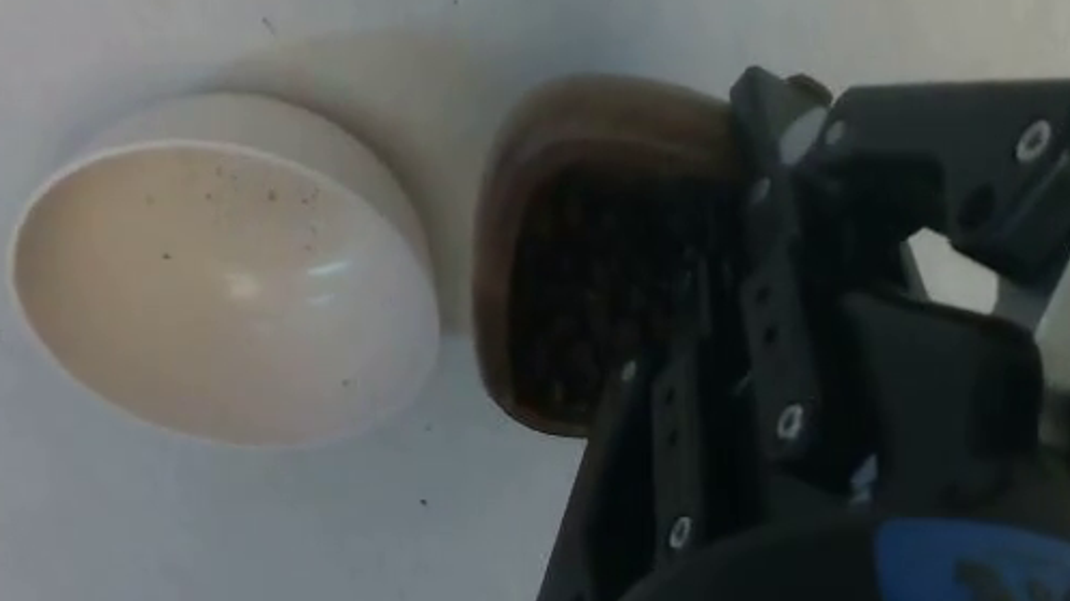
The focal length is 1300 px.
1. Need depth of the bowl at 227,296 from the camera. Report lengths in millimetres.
424
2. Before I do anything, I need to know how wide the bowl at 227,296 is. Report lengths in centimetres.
11.5
